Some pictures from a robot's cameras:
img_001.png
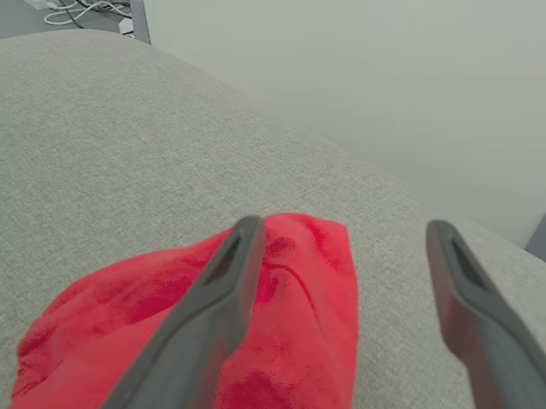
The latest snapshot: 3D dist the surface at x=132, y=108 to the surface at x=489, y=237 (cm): 30.8
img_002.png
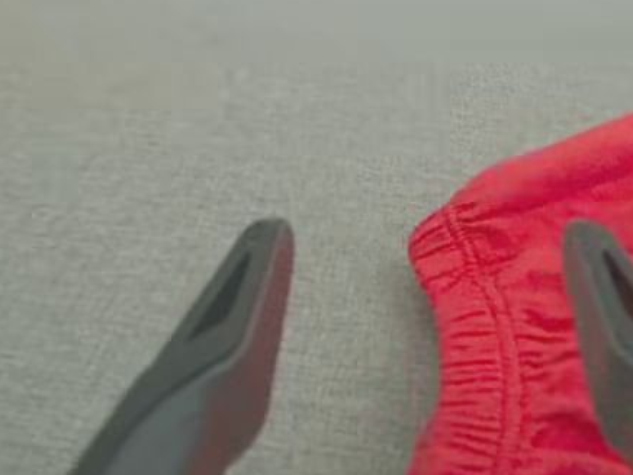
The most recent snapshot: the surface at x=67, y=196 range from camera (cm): 25.5
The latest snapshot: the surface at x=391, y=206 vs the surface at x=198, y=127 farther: surface at x=198, y=127
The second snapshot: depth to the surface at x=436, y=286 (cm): 19.1
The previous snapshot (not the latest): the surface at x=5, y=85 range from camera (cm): 40.0
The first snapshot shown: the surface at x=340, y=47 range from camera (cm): 61.6
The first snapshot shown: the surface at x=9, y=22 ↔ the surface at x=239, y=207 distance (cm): 153.7
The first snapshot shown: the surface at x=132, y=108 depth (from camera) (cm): 37.8
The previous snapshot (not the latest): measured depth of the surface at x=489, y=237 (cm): 28.7
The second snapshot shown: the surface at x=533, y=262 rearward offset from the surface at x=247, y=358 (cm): 9.6
